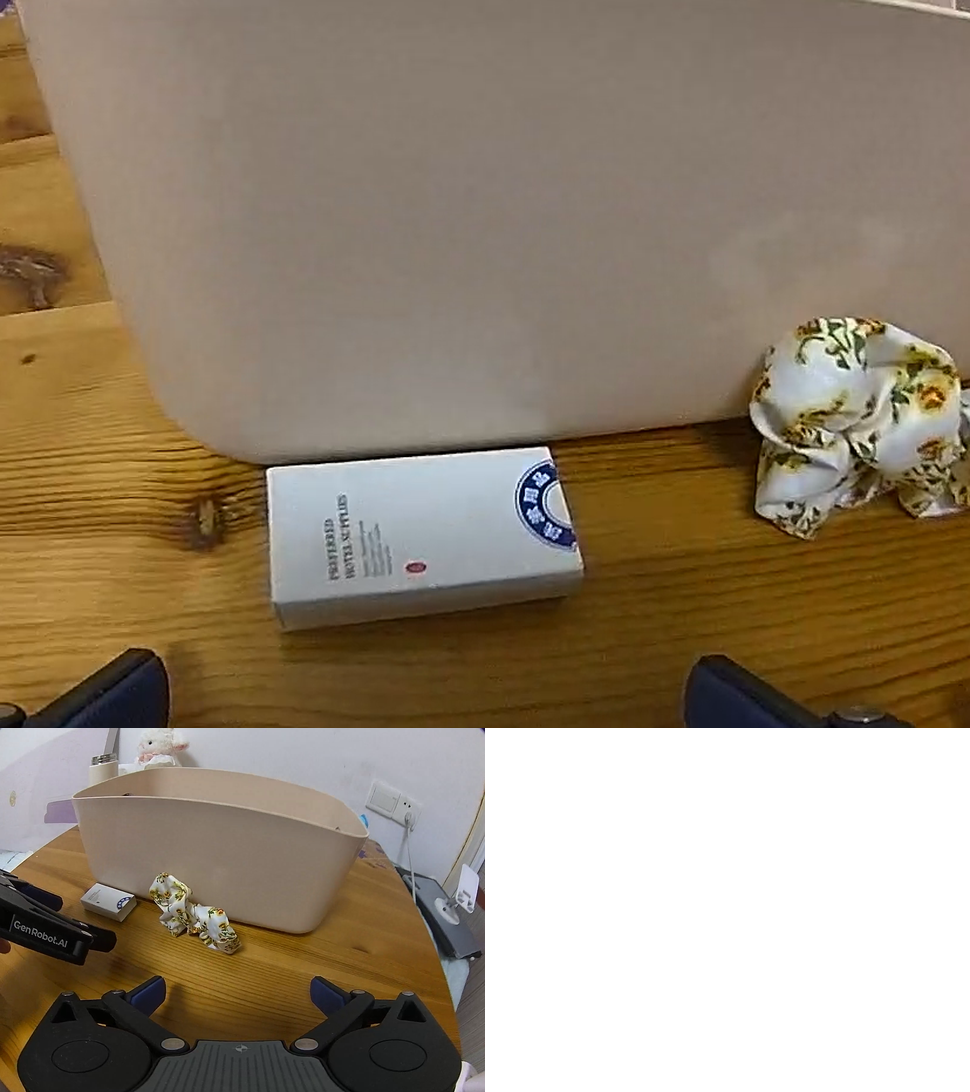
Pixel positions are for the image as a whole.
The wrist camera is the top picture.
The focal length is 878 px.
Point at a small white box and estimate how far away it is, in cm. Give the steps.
Pixel: (425, 536)
Opposite edges: (268, 550), (570, 514)
Size in pixels = √((570 - 268)² + (550 - 514)²) = 304 px
True size ≈ 5.9 cm
Distance = focal length × true size / size in pixels = 878 × 5.9 / 304 = 17.0 cm
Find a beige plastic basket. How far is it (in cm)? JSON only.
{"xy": [548, 155], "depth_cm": 11.9}
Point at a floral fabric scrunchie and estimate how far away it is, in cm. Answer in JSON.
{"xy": [898, 425], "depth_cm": 15.2}
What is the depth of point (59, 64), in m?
0.106
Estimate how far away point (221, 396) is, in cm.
16.2
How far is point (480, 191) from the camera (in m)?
0.123
